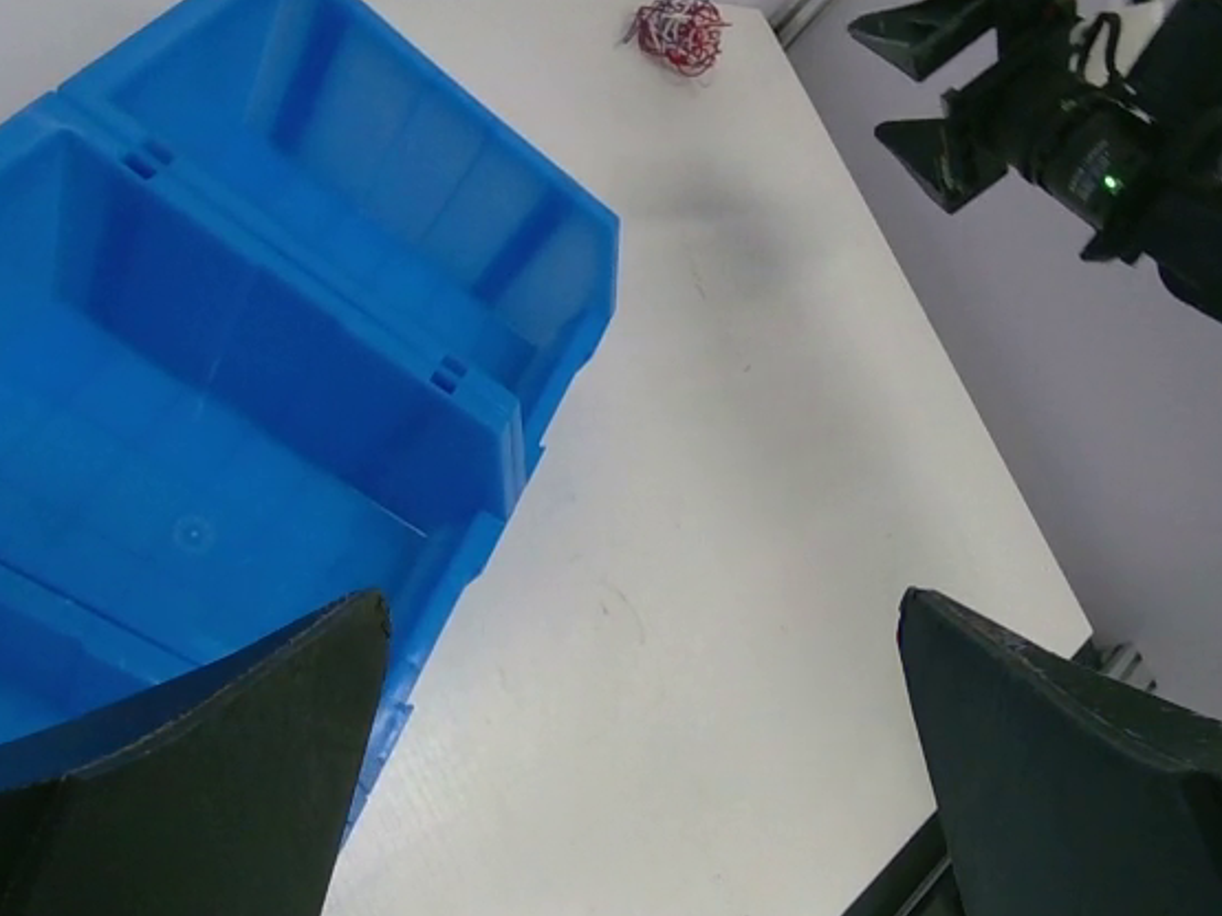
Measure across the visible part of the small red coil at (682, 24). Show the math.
Real size ~ 7.1 cm
Endpoints: (649, 5), (721, 47)
Size in the image = sqrt((721 - 649)**2 + (47 - 5)**2) = 83 px
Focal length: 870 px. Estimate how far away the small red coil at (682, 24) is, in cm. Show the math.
Depth = focal length * real size / size in the image = 870 * 7.1 / 83 = 74.4 cm
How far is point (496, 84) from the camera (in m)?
0.603
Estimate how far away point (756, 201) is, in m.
0.740
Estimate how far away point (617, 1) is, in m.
0.724
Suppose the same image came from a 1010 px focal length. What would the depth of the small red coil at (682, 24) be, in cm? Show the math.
Depth = focal length * real size / size in the image = 1010 * 7.1 / 83 = 86.4 cm
